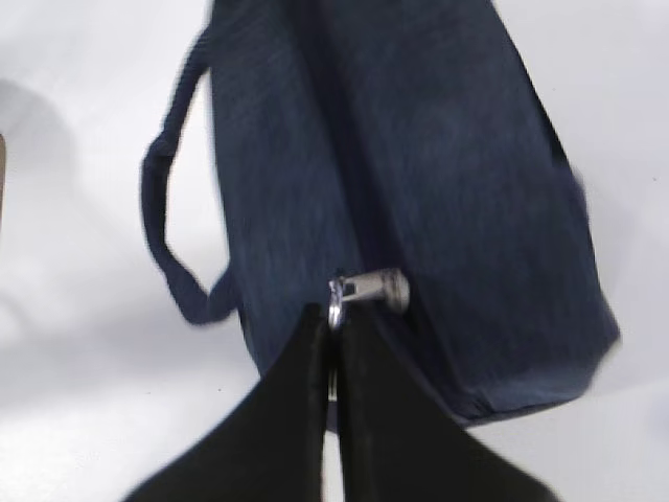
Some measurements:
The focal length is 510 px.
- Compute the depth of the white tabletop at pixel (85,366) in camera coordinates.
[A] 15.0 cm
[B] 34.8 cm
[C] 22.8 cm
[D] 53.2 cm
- [B] 34.8 cm
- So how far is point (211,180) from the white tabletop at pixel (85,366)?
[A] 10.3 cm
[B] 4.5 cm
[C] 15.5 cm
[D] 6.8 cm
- [C] 15.5 cm
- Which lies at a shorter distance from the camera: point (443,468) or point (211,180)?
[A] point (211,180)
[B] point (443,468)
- [B] point (443,468)
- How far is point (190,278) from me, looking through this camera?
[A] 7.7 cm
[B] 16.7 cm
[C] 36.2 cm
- [C] 36.2 cm
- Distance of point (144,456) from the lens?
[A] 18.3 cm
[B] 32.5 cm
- [B] 32.5 cm
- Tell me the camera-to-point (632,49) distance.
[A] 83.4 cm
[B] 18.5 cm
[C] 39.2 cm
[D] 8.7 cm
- [C] 39.2 cm
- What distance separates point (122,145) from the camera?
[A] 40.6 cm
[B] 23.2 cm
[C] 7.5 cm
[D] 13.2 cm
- [A] 40.6 cm
